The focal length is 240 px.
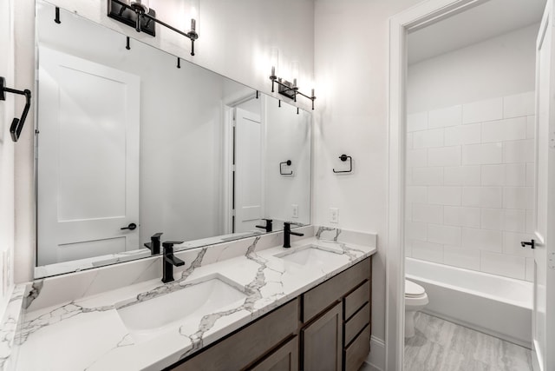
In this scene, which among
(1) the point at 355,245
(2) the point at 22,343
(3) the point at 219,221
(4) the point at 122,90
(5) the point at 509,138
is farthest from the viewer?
(5) the point at 509,138

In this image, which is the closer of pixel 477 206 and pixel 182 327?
pixel 182 327

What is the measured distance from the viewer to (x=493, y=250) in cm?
232

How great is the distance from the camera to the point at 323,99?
1.94 metres

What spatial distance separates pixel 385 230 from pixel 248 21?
1.61m

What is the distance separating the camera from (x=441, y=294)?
2234 millimetres

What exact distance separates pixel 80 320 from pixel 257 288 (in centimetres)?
57

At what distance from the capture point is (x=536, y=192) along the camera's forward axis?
1.49m

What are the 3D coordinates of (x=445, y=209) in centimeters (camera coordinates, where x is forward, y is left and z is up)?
(262, -182, -26)

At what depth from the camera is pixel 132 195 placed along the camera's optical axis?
1.07m

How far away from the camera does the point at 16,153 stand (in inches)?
31.1

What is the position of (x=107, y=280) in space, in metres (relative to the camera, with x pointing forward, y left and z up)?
(0.94, 0.66, -0.37)

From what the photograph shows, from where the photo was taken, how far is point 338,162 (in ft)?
6.03

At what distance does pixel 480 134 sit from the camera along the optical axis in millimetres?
2408

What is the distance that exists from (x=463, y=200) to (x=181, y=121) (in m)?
2.76

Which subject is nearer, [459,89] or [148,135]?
[148,135]

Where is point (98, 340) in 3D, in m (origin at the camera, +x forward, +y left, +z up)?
(0.64, 0.47, -0.41)

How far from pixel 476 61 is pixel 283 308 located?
3.03 meters

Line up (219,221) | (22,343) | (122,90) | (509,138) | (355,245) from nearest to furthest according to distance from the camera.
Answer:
(22,343)
(122,90)
(219,221)
(355,245)
(509,138)

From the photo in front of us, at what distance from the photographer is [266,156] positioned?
1.70 metres

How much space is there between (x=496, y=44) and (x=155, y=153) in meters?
3.16

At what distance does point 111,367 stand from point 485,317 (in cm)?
265
